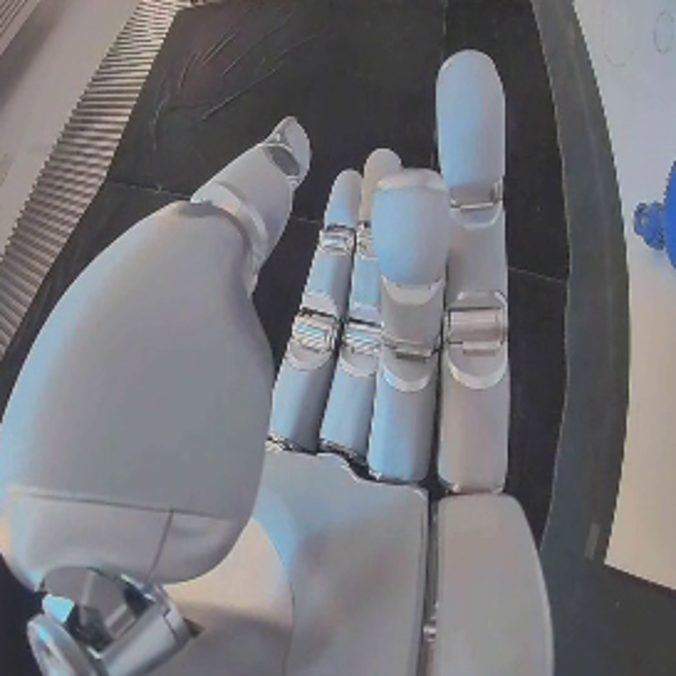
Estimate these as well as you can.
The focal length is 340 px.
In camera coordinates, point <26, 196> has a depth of 0.88m.
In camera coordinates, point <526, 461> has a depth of 0.64m.
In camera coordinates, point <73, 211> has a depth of 0.85m.
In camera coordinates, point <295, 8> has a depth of 0.94m.
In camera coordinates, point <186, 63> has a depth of 0.96m.
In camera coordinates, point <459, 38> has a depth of 0.83m.
